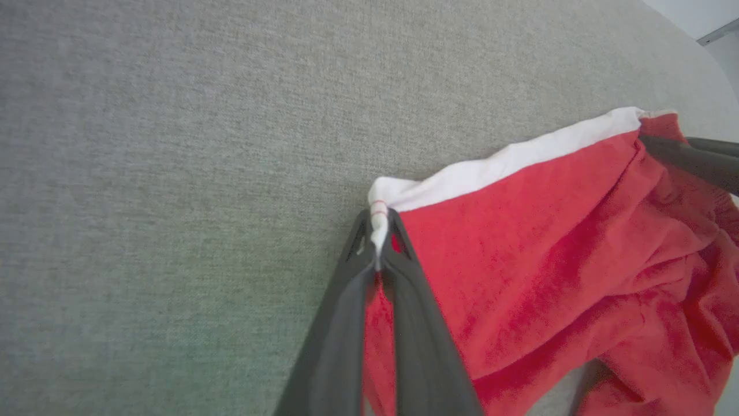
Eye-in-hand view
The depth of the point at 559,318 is 15.6 centimeters.
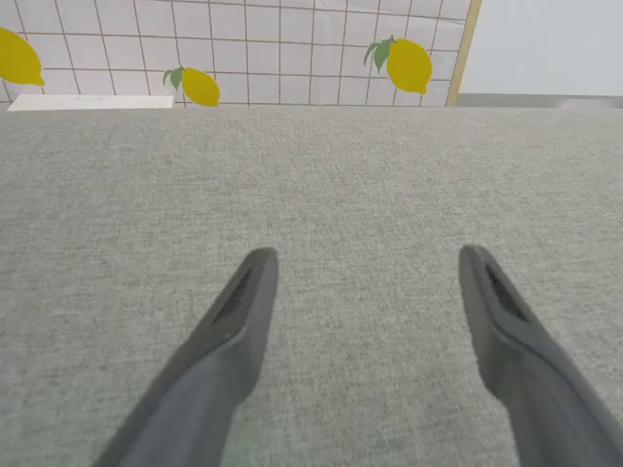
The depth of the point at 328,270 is 14.6 centimeters.
